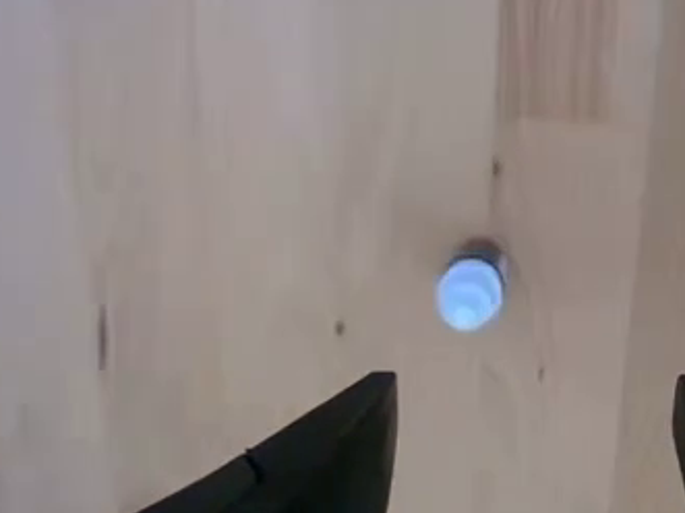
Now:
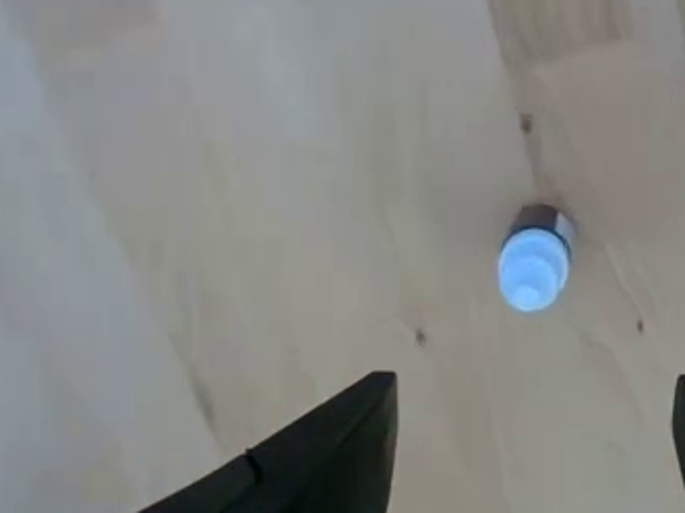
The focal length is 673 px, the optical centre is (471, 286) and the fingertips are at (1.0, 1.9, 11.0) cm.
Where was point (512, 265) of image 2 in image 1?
[453, 287]
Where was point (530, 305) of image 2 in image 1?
[465, 324]
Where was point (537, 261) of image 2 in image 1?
[476, 288]
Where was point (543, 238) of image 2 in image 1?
[486, 270]
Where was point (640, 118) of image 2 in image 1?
[592, 193]
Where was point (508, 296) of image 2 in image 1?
[444, 313]
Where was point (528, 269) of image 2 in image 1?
[468, 293]
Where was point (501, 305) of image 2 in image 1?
[432, 319]
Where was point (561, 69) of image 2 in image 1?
[540, 130]
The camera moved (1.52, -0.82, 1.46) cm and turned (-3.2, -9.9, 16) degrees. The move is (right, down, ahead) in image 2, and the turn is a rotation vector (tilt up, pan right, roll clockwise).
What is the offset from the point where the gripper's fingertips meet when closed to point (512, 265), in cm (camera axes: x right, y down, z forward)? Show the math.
In image 1: (453, 287)
Lens distortion: small
Without the rotation = (453, 287) rotated by (3.2, 9.9, -16) degrees = (564, 238)
Disparity in x = 564 - 512 = 52 px
Pixels from centre = 564 - 471 = 93 px
Depth = (focal length * move right - pixels from centre * move ahead) / disparity = (673 * 1.52 - 93 * 1.46) / 52 = (1022.96 - 135.78) / 52 = 887.18 / 52 = 17.1 cm
Right of the camera = (x - centre x) * depth / focal length = (512 - 471) * 17.1 / 673 = 1.0 cm
Down from the camera = (y - centre y) * depth / focal length = (265 - 286) * 17.1 / 673 = -0.5 cm
From the fingertips = (right, down, depth) - fingertips = (1.0, -0.5, 17.1) - (1.0, 1.9, 11.0) = (0.0, -2.4, 6.1) cm
Between the fingers? no
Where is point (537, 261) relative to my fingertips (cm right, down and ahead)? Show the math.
In image 1: (476, 288)
Lens distortion: small
Without the rotation = (476, 288) rotated by (3.2, 9.9, -16) degrees = (587, 233)
Disparity in x = 587 - 537 = 50 px
Pixels from centre = 587 - 471 = 116 px
Depth = (focal length * move right - pixels from centre * move ahead) / disparity = (673 * 1.52 - 116 * 1.46) / 50 = (1022.96 - 169.36) / 50 = 853.6 / 50 = 17.1 cm
Right of the camera = (x - centre x) * depth / focal length = (537 - 471) * 17.1 / 673 = 1.7 cm
Down from the camera = (y - centre y) * depth / focal length = (261 - 286) * 17.1 / 673 = -0.6 cm
From the fingertips = (right, down, depth) - fingertips = (1.7, -0.6, 17.1) - (1.0, 1.9, 11.0) = (0.7, -2.5, 6.1) cm
Between the fingers? no
